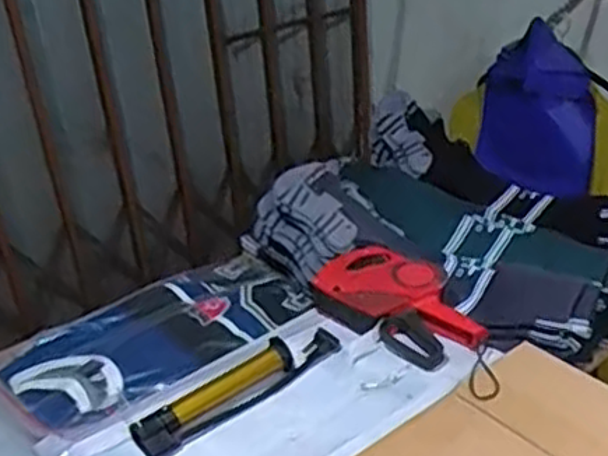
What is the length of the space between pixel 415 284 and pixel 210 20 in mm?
1332

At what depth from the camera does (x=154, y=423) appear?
87.2 cm

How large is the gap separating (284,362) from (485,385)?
23.0cm

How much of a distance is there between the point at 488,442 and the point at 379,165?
67.9 centimetres

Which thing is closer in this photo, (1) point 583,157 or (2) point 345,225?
(2) point 345,225

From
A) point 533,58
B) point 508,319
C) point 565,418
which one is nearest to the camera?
point 565,418

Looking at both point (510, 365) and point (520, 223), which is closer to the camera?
point (510, 365)

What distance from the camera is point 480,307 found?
1055 mm

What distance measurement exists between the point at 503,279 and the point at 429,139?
385 mm

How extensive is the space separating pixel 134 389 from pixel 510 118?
983 mm

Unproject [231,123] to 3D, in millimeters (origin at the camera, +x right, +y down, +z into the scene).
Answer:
(-196, -286, 2343)

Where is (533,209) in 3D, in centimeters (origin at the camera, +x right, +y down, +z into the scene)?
(35.6, -3.0, 126.3)

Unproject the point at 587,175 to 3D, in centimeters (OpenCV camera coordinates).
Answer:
(57.8, -10.8, 164.3)

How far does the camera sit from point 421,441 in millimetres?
835

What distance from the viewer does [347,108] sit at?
2500mm

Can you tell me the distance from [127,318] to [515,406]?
55.0 centimetres

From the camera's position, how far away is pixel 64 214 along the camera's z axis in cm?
215.4

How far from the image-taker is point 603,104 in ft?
5.198

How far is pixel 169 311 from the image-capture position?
115.8 cm

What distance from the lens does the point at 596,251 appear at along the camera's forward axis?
3.703 feet

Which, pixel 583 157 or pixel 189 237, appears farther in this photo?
pixel 189 237

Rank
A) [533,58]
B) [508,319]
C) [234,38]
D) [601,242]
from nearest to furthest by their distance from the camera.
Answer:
[508,319] → [601,242] → [533,58] → [234,38]

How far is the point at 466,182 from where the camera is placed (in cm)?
147.9
